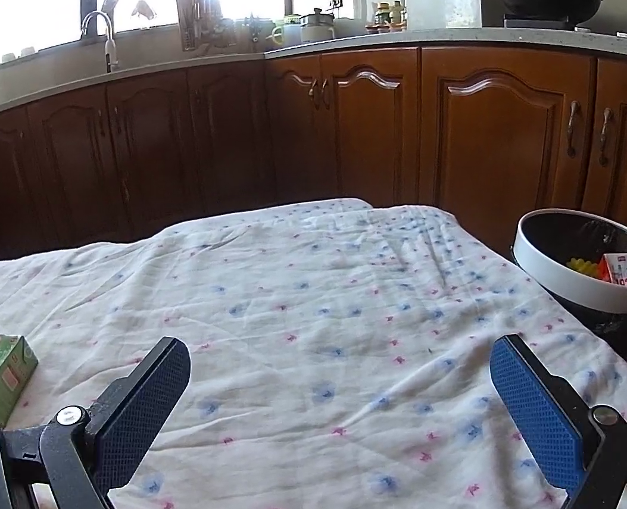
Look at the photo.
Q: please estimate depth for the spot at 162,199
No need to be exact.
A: 57 inches
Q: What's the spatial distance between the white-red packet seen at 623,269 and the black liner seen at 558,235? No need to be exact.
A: 4 inches
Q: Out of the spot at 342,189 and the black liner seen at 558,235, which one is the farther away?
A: the spot at 342,189
